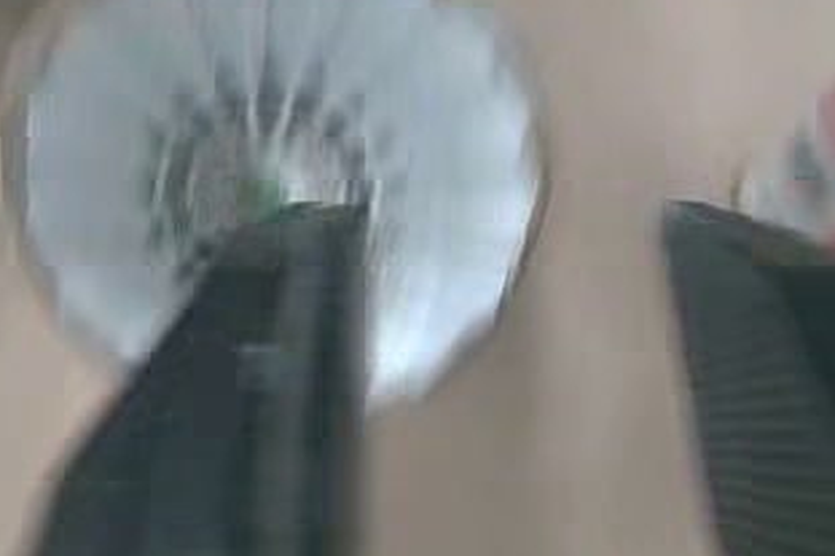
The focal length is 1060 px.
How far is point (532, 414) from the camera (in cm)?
26.6
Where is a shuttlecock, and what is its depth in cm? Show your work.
Location: (269, 141)
Opposite edges: (14, 89), (543, 180)
Apparent size = sqrt((543 - 14)^2 + (180 - 89)^2) = 537 px
True size ≈ 7.1 cm
Distance = focal length * true size / apparent size = 1060 * 7.1 / 537 = 14.0 cm
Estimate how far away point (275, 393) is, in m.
0.066
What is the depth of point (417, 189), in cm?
15.0
